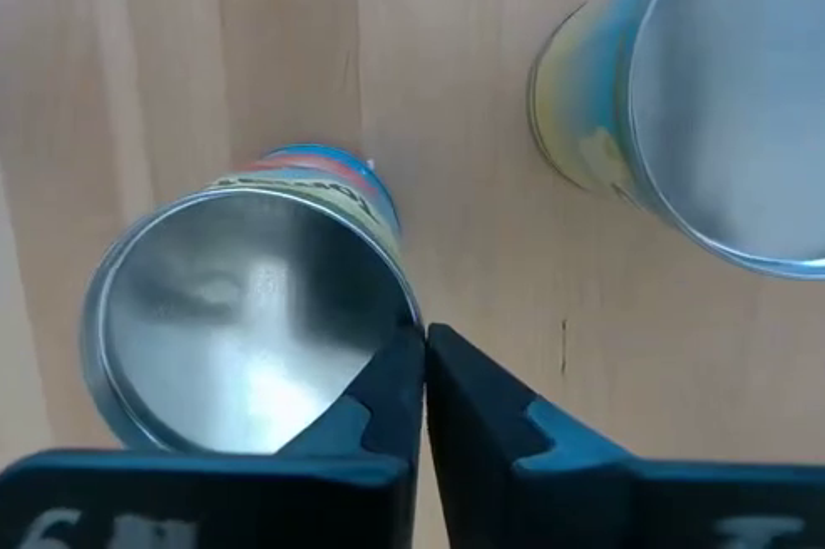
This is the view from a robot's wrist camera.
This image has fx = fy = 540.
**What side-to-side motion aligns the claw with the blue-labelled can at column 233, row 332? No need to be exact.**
Maybe 4 cm to the left.

